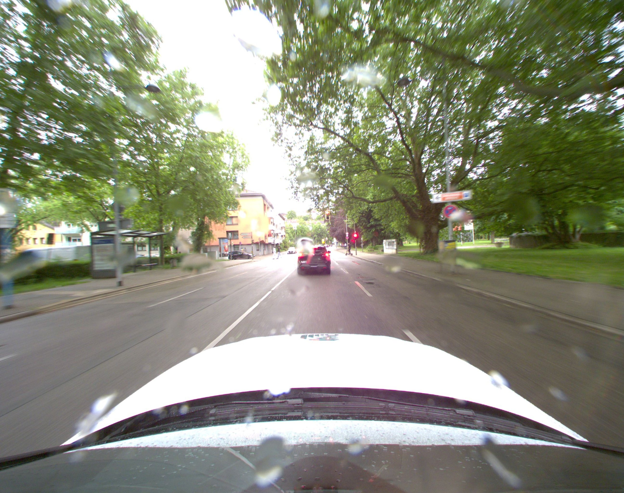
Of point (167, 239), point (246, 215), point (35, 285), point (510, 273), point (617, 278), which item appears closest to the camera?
point (617, 278)

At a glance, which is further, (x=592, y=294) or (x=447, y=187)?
(x=447, y=187)

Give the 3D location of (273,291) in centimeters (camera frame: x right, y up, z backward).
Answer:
(-145, -156, -791)

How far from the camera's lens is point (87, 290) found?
379 inches

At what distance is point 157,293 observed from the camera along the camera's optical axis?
29.5 feet

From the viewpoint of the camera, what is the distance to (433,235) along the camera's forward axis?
20.5 metres

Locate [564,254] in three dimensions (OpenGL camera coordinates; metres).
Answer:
(16.15, -0.61, -15.21)

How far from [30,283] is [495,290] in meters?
20.3

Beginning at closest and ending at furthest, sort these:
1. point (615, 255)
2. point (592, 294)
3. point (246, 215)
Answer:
point (592, 294)
point (615, 255)
point (246, 215)

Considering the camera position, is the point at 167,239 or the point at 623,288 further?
the point at 167,239

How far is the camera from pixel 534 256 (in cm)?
1447

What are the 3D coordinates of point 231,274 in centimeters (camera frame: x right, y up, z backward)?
(-520, -180, -1434)

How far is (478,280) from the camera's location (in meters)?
8.43

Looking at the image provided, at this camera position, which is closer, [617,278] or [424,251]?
[617,278]

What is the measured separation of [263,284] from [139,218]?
18.0 m

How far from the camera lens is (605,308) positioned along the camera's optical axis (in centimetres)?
479

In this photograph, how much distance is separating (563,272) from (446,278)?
3594 mm

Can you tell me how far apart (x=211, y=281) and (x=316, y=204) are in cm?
1374

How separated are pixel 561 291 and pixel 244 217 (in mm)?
44578

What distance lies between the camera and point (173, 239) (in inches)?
1165

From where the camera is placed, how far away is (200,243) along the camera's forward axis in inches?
1134

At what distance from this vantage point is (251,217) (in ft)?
149

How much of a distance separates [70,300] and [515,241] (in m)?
39.4
